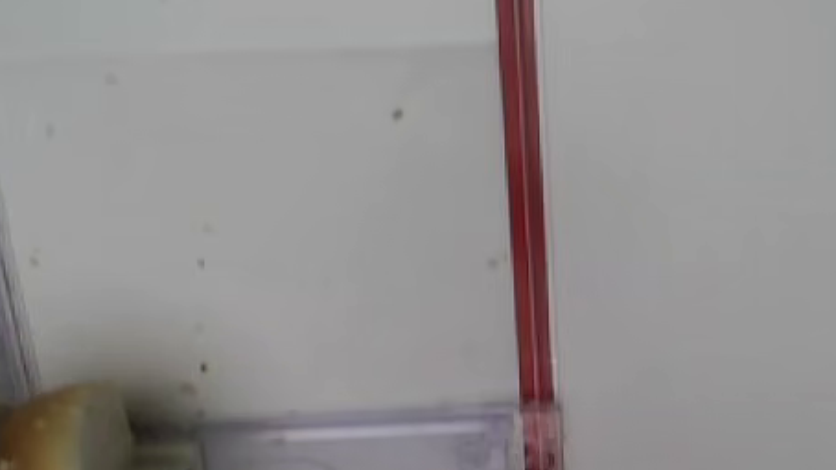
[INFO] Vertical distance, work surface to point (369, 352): 0 mm
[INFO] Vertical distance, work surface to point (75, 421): 61 mm
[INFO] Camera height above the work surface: 264 mm
